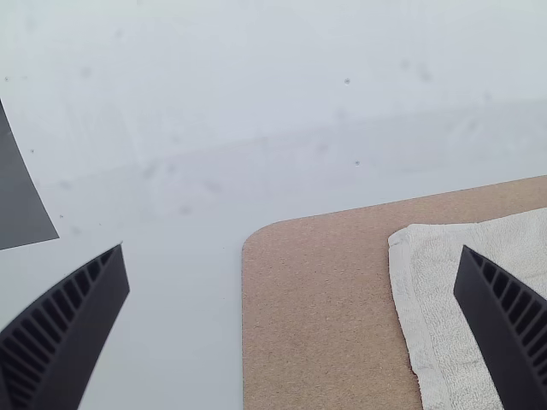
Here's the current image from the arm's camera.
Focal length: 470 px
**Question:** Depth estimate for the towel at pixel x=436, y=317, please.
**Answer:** 0.328 metres

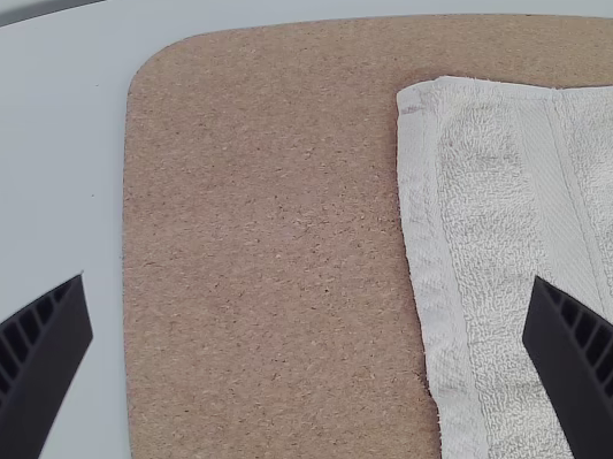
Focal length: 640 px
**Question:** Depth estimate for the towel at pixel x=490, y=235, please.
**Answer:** 0.261 metres

